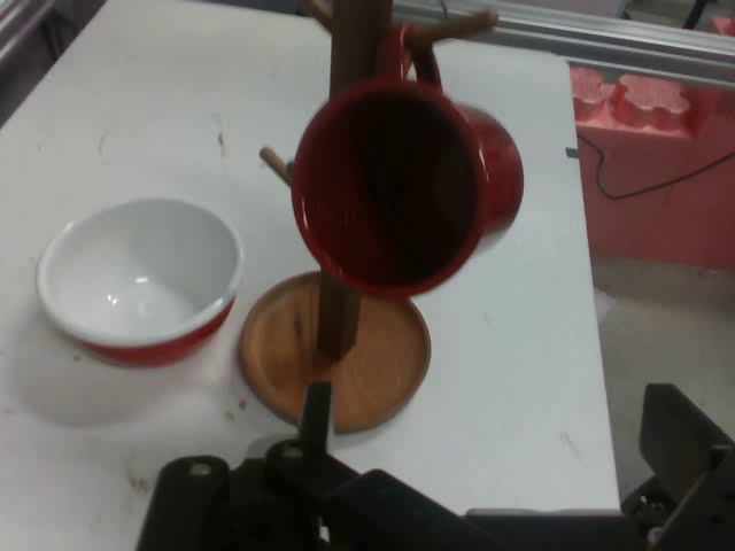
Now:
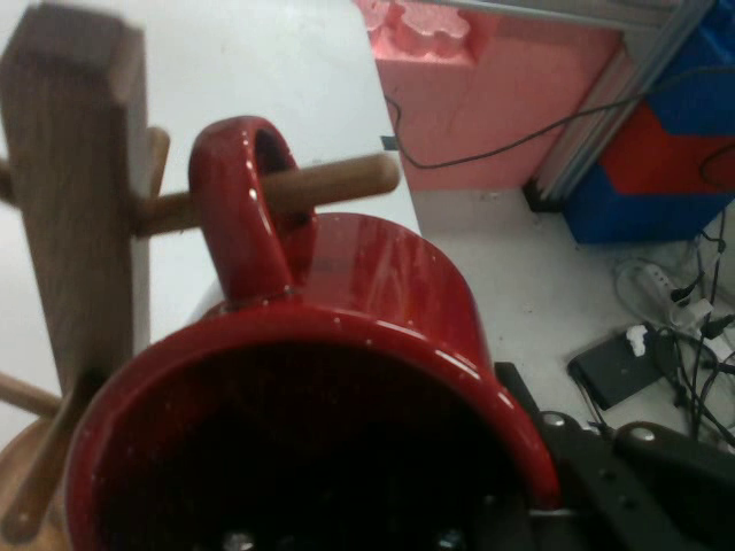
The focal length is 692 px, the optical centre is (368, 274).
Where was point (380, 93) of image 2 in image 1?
[572, 119]
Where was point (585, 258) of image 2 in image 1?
out of view
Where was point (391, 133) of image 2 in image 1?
[574, 146]
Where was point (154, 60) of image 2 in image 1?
hidden
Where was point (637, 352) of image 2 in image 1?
out of view
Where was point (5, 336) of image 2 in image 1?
[276, 228]
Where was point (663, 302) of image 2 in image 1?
out of view
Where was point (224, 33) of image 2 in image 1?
[456, 73]
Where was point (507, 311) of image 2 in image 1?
[709, 381]
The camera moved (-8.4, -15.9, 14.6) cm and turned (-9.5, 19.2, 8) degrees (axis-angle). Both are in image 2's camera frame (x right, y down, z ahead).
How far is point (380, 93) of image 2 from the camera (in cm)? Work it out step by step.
In image 1: (572, 119)
Lens distortion: small
With the camera's turn undone = (572, 119) rotated by (9.5, -19.2, -8) degrees = (307, -11)
Parallax in y = -11 - 93 = -104 px
Pixels from centre = -11 - 274 = -285 px
Depth = (focal length · move down - pixels from centre · move ahead) / parallax = (692 · (-15.9) - (-285) · 14.6) / (-104) = (-11002.8 - (-4161)) / (-104) = -6841.8 / (-104) = 65.8 cm
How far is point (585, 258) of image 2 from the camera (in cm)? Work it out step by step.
In image 1: out of view, so can't triangulate
Depth ≈ 142.9 cm
